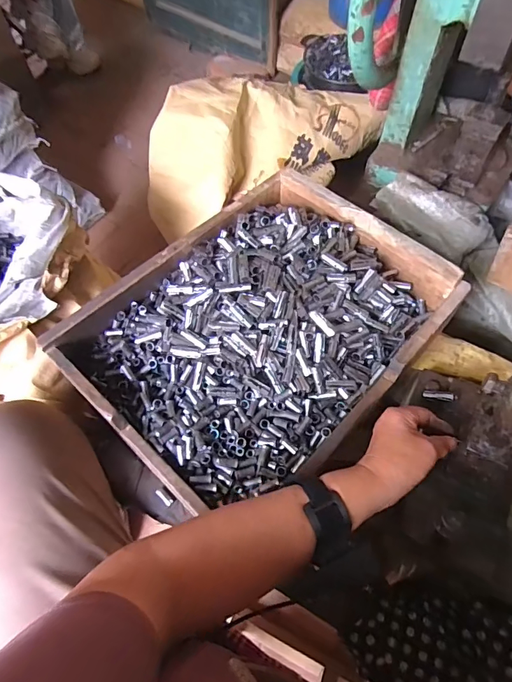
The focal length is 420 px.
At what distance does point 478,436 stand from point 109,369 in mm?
440

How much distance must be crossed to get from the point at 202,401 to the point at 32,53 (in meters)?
1.682

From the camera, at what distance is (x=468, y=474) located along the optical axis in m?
0.447

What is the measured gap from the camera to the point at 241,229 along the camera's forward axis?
60.3 cm

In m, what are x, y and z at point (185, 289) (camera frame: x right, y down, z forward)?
(-0.097, -0.071, 0.579)

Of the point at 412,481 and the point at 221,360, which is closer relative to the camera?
the point at 412,481

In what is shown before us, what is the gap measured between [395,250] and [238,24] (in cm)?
135.2

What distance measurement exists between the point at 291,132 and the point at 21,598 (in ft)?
2.889

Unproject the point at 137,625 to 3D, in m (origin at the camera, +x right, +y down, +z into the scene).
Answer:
(-0.077, 0.186, 0.275)

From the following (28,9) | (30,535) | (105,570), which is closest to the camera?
(105,570)

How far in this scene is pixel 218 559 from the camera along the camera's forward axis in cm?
33.0

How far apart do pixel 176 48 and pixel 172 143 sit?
108.7 centimetres

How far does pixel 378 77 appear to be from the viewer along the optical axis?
0.638 m

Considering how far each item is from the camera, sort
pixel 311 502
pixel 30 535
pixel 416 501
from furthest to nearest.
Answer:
pixel 416 501
pixel 30 535
pixel 311 502

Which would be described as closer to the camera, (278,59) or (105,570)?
(105,570)

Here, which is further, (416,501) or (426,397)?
(426,397)

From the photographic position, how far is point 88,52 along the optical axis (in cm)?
152.3

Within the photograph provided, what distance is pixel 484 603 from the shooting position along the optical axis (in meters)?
0.446

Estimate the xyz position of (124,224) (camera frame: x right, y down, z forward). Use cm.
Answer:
(-39.5, -35.1, 126.5)

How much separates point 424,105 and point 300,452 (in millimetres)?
601

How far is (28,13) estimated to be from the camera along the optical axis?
1.357m

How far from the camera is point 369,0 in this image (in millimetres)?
509

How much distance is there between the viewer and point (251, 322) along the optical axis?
54.9 cm
